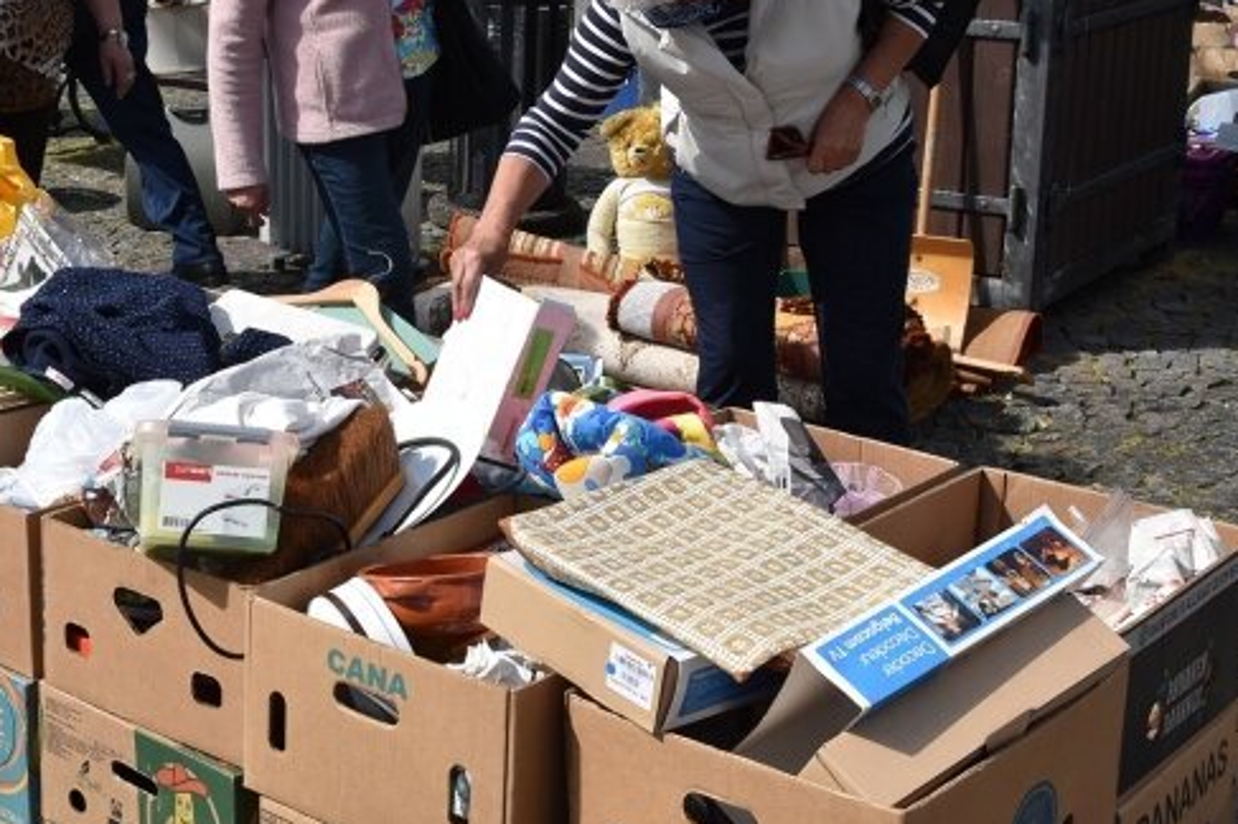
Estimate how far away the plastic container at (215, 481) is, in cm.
283.6
